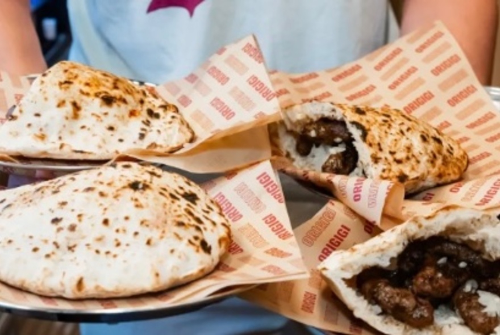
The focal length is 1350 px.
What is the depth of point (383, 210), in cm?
115.8
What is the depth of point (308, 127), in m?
1.322
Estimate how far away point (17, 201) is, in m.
1.116
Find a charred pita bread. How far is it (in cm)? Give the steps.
Location: (369, 144)
Opposite edges: (277, 127), (466, 163)
Apparent size = sqrt((466 - 277)**2 + (163 - 127)**2) = 192 px
Actual size ~ 18.5 cm
Distance from the camera = focal length * actual size / apparent size = 1350 * 18.5 / 192 = 130.1 cm
